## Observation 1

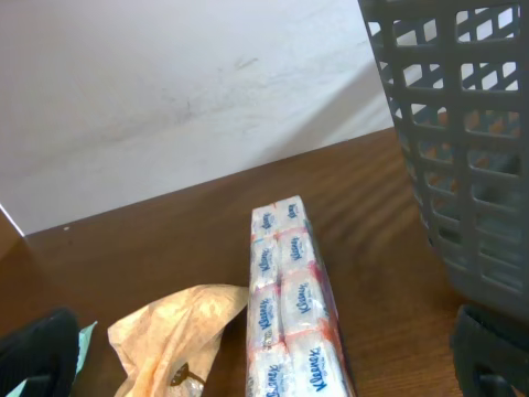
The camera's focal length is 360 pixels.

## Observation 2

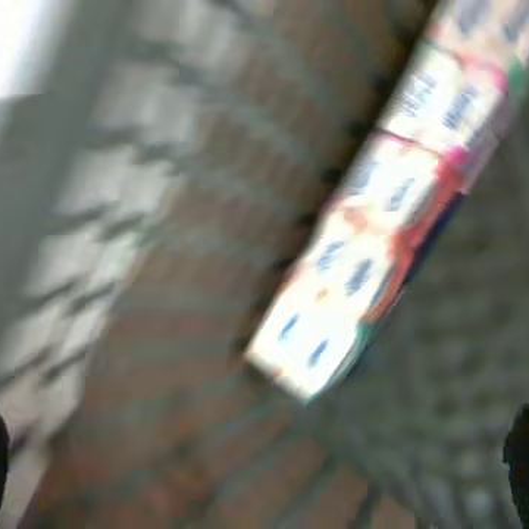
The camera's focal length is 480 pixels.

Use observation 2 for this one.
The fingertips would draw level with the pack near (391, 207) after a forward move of 19.6 cm.
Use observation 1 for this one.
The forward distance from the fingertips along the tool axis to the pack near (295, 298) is 12.0 cm.
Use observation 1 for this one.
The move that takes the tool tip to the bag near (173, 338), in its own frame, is 8.6 cm left, 16.0 cm down and 14.3 cm forward.
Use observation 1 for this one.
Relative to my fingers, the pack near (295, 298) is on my right.
